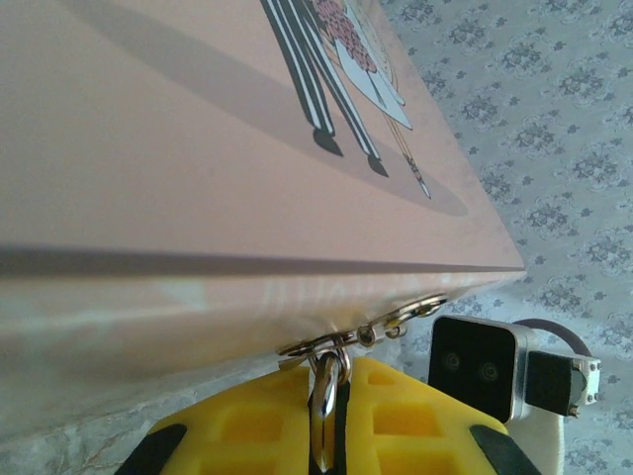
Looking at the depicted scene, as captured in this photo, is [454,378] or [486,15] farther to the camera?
[486,15]

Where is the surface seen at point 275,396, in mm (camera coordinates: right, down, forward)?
(-9, 30, 73)

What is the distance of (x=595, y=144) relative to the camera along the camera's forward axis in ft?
1.705

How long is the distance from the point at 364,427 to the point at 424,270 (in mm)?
34

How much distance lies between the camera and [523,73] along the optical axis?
1.800 ft

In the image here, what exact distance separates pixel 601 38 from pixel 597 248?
0.920 ft

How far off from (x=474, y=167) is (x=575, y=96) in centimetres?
15.7

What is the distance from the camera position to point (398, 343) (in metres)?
0.578

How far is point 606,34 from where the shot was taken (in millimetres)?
507

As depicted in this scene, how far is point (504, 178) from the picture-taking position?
56.7 centimetres

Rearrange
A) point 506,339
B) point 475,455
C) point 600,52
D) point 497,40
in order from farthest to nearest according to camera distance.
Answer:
point 497,40
point 600,52
point 506,339
point 475,455

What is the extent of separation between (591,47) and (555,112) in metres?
0.091

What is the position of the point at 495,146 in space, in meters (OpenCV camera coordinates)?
(0.256, -0.135, 0.570)

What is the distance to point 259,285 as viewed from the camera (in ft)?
0.160

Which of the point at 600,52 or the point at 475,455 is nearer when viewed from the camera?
the point at 475,455

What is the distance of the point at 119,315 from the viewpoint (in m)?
0.038

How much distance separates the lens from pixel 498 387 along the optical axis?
0.165m

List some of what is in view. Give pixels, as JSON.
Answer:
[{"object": "pink tin", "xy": [199, 148]}]
